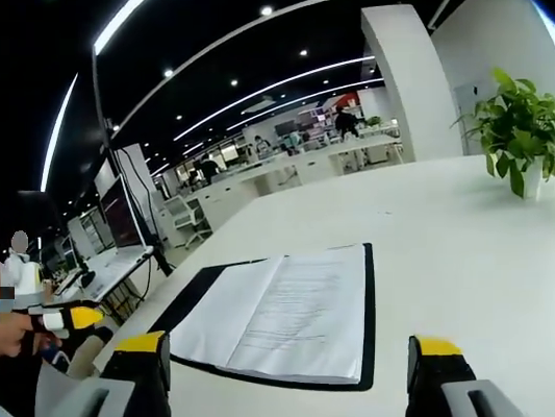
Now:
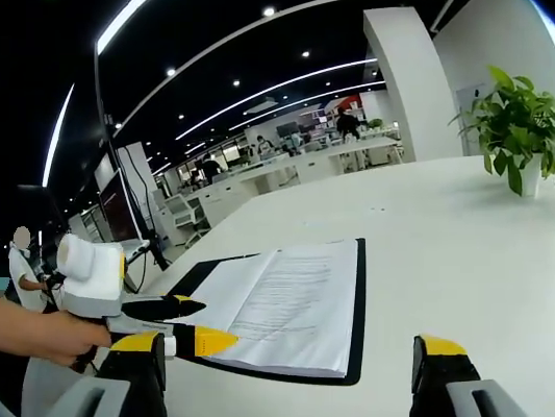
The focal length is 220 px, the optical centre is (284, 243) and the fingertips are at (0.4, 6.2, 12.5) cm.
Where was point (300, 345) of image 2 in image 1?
[313, 353]
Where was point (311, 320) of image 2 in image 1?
[323, 328]
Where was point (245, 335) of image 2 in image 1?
[258, 344]
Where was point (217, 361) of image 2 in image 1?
[230, 370]
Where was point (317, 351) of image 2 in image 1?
[330, 359]
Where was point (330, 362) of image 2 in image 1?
[344, 369]
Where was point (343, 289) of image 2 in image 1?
[352, 296]
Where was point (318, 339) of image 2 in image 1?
[330, 347]
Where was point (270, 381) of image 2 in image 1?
[283, 388]
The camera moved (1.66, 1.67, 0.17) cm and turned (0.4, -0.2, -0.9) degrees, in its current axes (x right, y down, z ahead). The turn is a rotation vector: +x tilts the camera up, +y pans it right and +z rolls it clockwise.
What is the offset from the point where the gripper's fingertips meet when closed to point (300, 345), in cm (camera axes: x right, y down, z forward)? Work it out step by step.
In image 1: (313, 353)
Lens distortion: too large to triangulate
Depth ≈ 24.9 cm
Right of the camera ≈ 1.9 cm
Down from the camera ≈ 12.5 cm
From the fingertips = (right, down, depth) − fingertips = (1.9, 12.5, 24.9) − (0.4, 6.2, 12.5) = (1.5, 6.3, 12.4) cm
Between the fingers? no
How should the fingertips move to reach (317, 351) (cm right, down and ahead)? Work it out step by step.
In image 1: (330, 359)
Lens distortion: too large to triangulate
Depth ≈ 23.2 cm
Right of the camera ≈ 3.8 cm
Down from the camera ≈ 12.5 cm
From the fingertips = (right, down, depth) − fingertips = (3.8, 12.5, 23.2) − (0.4, 6.2, 12.5) = (3.4, 6.3, 10.7) cm
Between the fingers? no
